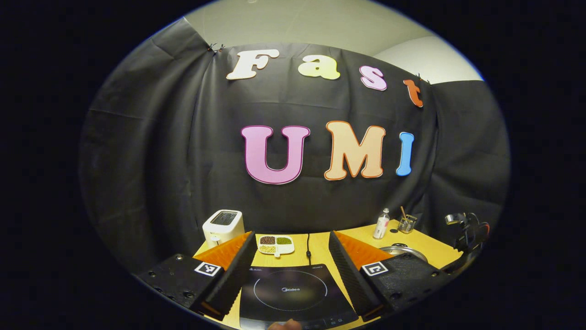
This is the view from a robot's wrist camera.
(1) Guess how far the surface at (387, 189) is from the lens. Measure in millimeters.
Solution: 722
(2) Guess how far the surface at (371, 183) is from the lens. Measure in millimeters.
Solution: 703
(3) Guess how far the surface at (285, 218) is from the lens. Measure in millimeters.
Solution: 688
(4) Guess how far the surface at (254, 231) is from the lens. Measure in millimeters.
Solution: 685
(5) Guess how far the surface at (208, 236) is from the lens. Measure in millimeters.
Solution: 400
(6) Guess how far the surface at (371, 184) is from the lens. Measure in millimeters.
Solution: 704
